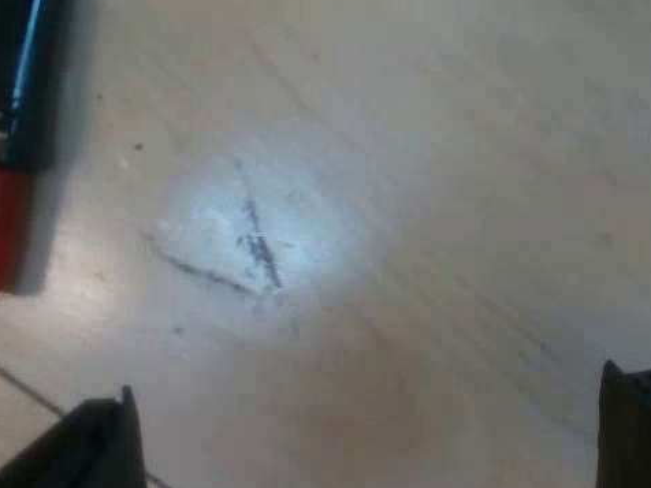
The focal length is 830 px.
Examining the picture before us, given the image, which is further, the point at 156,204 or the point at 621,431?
the point at 156,204

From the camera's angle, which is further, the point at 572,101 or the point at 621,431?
the point at 572,101

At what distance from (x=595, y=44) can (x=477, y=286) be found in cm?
9.2

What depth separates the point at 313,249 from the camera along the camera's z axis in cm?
29.5

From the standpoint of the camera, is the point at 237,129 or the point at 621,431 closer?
the point at 621,431

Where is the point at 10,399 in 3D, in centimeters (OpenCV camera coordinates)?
(-11.2, 5.6, 30.3)

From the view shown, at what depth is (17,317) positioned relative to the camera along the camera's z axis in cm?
30.3

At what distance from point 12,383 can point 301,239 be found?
0.378 feet

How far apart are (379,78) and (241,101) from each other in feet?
0.16

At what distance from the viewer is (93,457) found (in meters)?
0.09

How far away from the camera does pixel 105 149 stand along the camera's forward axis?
0.30m

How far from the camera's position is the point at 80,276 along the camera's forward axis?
0.987 feet

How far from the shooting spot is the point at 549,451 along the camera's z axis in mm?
290

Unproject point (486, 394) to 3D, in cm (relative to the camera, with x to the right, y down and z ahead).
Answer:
(5.7, 5.3, 29.1)

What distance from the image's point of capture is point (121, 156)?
299mm

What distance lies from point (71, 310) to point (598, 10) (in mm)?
211

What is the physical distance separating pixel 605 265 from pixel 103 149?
180 mm

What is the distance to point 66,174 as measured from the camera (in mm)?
301

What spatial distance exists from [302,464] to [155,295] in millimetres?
80

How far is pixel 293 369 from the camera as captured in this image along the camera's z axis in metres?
0.30

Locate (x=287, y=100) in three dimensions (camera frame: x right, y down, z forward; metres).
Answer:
(-0.013, -0.050, 0.295)
